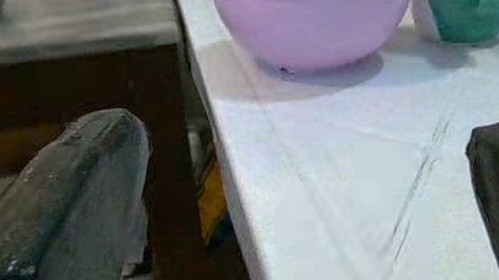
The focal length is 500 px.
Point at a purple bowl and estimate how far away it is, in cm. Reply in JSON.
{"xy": [303, 14], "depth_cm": 30.2}
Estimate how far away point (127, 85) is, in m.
0.529
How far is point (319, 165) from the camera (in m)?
0.248
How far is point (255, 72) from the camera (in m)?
0.369
